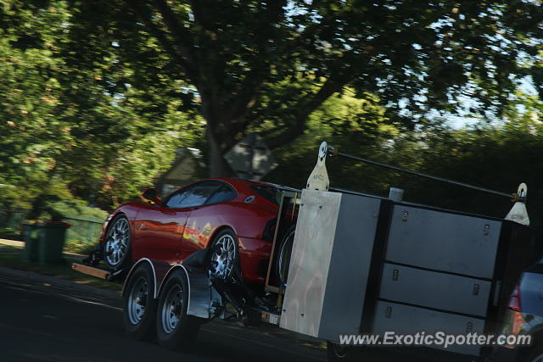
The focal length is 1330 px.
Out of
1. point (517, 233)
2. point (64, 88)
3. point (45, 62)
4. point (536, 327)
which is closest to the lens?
point (536, 327)

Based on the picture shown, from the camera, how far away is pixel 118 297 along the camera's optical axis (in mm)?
24590

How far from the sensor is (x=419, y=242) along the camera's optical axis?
11.8 meters

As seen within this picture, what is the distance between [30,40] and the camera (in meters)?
28.6

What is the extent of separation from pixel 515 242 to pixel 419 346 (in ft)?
4.21

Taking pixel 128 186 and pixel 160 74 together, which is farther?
pixel 128 186

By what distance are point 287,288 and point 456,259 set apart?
191 centimetres

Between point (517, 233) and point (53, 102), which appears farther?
point (53, 102)

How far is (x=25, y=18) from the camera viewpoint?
103 feet

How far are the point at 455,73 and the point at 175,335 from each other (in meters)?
10.3

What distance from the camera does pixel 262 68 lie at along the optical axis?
23532 millimetres

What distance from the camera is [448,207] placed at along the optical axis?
78.3 feet

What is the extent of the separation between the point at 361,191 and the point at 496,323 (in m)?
15.0

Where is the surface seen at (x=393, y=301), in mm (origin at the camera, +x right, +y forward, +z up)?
(1080, 11836, -1069)

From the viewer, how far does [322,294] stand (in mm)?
11671

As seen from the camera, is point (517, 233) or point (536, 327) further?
point (517, 233)

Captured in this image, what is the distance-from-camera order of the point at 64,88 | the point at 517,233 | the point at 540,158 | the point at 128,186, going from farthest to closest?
1. the point at 128,186
2. the point at 64,88
3. the point at 540,158
4. the point at 517,233

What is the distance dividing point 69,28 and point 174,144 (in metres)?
21.6

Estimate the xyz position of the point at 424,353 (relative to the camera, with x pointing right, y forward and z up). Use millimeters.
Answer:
(1405, 12244, -1588)

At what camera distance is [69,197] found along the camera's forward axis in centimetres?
5002

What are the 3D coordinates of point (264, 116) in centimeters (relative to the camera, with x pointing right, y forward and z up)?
(-14, 2619, 127)

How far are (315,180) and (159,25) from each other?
57.4 ft

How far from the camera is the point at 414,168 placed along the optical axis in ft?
86.9
